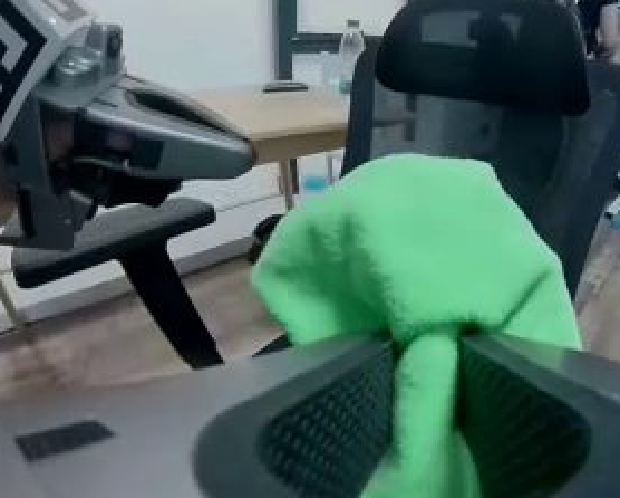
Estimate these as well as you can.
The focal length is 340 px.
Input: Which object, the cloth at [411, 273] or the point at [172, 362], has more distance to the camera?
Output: Comparing the cloth at [411, 273] with the point at [172, 362], the object at greater depth is the point at [172, 362].
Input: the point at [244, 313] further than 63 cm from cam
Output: yes
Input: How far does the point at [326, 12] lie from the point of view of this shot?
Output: The point at [326, 12] lies at roughly 154.2 cm from the camera.
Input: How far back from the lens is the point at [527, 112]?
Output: The photo places the point at [527, 112] at a depth of 41.0 cm.
